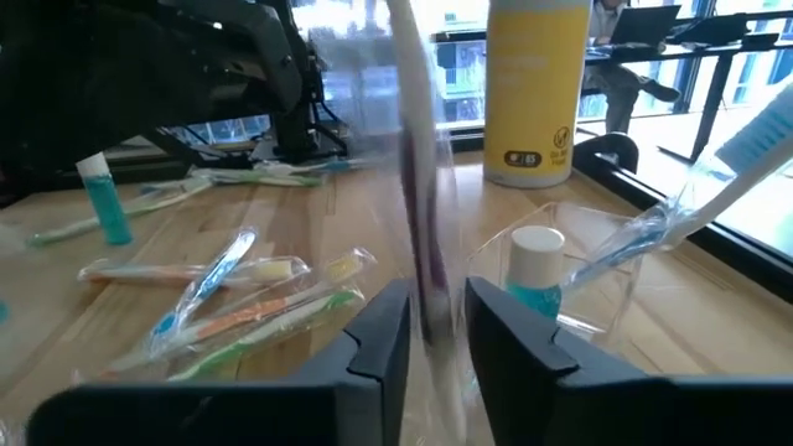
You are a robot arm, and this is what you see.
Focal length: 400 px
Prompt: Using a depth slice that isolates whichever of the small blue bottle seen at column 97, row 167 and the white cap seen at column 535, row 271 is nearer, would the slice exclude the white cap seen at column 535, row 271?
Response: no

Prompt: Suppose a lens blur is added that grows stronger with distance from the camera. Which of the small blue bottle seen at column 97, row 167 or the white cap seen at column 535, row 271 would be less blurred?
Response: the white cap

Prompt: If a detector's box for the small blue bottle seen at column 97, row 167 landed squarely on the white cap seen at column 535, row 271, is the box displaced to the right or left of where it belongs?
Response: right

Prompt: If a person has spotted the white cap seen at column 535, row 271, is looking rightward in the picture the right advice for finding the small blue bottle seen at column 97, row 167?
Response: no

